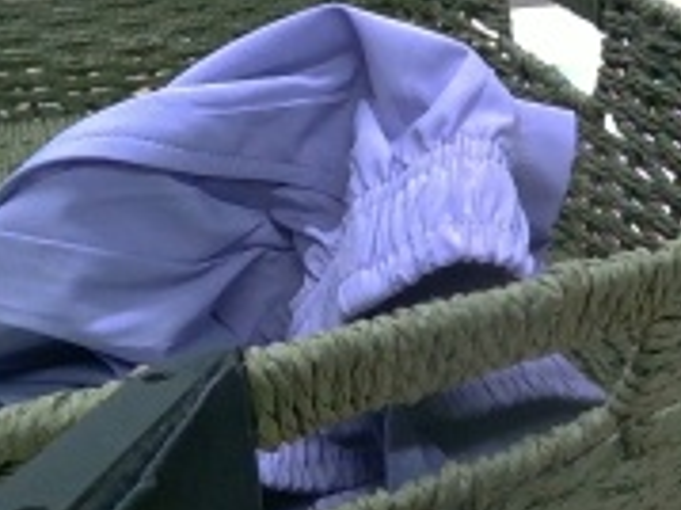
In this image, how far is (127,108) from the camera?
0.705 ft

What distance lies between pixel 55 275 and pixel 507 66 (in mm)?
220

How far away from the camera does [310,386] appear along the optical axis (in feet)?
0.422

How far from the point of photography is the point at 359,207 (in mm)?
199

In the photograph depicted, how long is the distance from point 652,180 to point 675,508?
125 millimetres

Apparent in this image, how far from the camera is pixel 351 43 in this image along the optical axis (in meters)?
0.216

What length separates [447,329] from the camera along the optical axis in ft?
0.437

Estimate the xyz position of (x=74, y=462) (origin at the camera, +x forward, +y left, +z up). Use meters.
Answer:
(0.076, 0.022, -0.018)

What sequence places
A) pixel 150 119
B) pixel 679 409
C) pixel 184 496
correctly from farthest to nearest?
pixel 150 119 > pixel 679 409 > pixel 184 496

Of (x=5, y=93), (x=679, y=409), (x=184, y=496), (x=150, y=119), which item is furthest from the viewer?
(x=5, y=93)

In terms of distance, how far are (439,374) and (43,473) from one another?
0.243 feet

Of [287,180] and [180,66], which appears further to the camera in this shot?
[180,66]

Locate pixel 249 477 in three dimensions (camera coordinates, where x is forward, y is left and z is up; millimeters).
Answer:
(99, 10, -26)

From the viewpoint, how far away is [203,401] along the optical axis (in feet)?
0.291

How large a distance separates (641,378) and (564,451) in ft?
0.076

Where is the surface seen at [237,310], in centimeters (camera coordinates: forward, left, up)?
(23.9, 2.7, -1.6)

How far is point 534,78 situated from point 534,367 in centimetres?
17.1

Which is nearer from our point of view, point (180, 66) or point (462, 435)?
point (462, 435)

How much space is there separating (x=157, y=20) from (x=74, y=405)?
38.7 cm

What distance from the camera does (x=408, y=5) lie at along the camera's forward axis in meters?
0.462

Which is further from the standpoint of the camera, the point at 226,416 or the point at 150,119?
the point at 150,119

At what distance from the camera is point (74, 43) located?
0.456 m

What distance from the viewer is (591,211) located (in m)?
0.321
